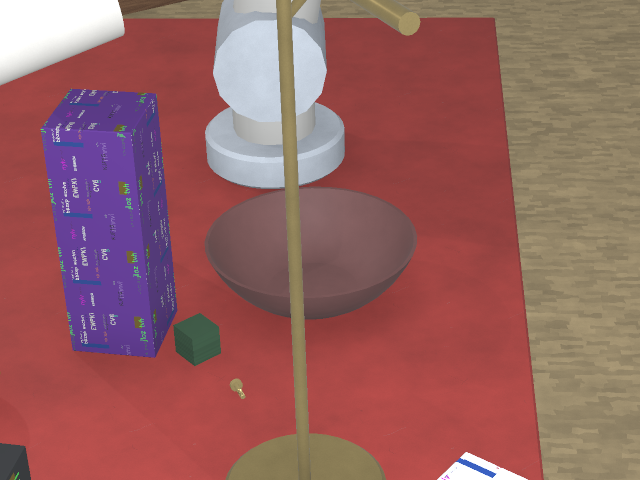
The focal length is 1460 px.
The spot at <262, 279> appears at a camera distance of 1.27 m.
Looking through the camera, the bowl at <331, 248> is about 1.30 m away.
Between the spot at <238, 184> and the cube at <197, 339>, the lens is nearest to the cube at <197, 339>.
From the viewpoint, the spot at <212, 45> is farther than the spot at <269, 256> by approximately 0.42 m.
